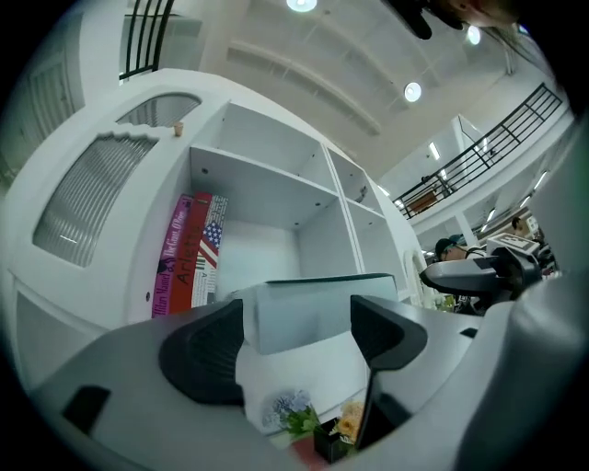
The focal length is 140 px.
Which one is less deep in the scene, point <372, 224> or point <386, 143>? -> Point <372, 224>
Depth of point <259, 262> from the viewer? (Unit: mm) -> ~441 mm
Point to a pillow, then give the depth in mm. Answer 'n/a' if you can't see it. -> n/a
Let me know whether the box at <318, 309> is farther from the camera than 94 mm. Reply YES or NO. Answer 'n/a' if you can't see it. -> YES
